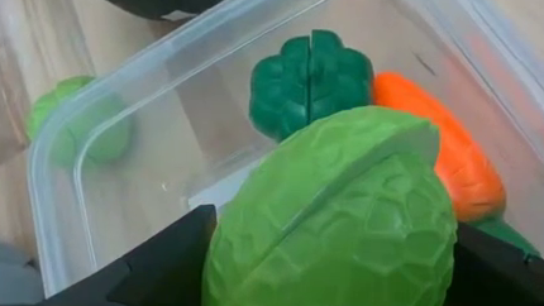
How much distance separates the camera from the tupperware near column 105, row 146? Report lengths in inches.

8.5 in

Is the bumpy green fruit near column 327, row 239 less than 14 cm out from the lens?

yes

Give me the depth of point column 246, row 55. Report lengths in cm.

22.6 cm

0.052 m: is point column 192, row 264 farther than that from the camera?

yes

